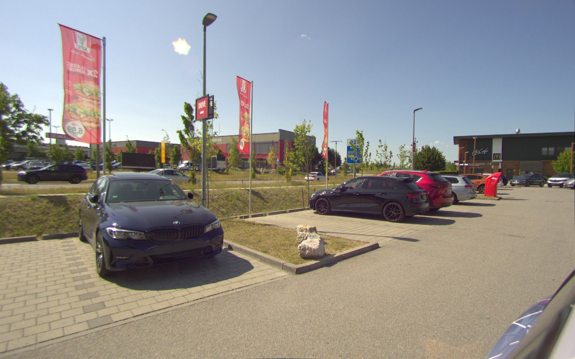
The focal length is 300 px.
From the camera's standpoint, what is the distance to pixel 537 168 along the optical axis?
59.4m

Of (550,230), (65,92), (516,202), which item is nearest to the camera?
(550,230)

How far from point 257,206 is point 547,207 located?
14.4m

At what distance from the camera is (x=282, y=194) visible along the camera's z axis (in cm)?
2180

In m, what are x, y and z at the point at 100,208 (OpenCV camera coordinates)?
(-3.06, 0.51, 4.95)

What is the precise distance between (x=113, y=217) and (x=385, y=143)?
2845 cm

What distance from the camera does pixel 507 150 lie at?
6262 centimetres

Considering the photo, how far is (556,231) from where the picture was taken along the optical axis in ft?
25.6

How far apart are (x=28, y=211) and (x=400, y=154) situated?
3235cm

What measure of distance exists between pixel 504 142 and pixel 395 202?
6920cm

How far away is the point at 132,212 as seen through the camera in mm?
4497

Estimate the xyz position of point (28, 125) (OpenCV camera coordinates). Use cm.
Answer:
(-794, -152, 925)

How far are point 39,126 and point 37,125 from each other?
80mm

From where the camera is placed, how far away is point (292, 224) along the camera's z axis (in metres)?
8.82

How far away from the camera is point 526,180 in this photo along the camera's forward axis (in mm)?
34361

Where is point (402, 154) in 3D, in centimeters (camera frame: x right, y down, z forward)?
(1355, -238, 3379)

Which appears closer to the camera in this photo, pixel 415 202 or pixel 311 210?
pixel 415 202

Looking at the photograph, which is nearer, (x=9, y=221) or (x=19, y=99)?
(x=19, y=99)

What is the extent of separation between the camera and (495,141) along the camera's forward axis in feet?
209

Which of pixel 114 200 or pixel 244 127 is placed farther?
pixel 244 127

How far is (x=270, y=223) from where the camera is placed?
357 inches

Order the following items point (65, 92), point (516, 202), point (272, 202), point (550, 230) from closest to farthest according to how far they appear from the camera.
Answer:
1. point (550, 230)
2. point (65, 92)
3. point (516, 202)
4. point (272, 202)

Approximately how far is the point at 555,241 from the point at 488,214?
467 centimetres
